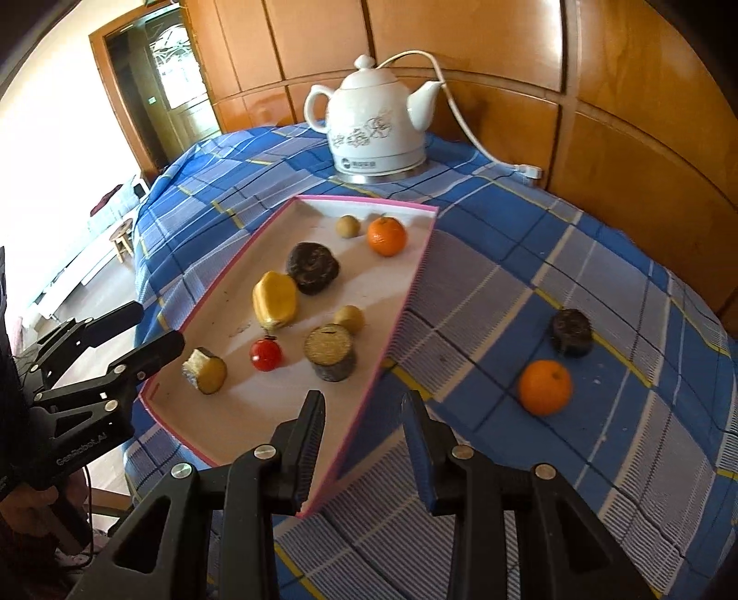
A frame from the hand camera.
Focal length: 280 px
Which is nearer to the camera, would you say: the blue checked cloth @ <484, 322> or the surface at <532, 218>?
The blue checked cloth @ <484, 322>

Tell me if the surface at <572, 381> is farther away than the surface at <510, 472>.
Yep

Is the surface at <256, 107> more remote from the camera than the surface at <370, 177>?
Yep

camera to the surface at <325, 284> distance pls
Approx. 25.7 cm

What's the straight distance from the surface at <510, 472> over to the blue checked cloth @ <484, 322>?
Approx. 17.6 cm

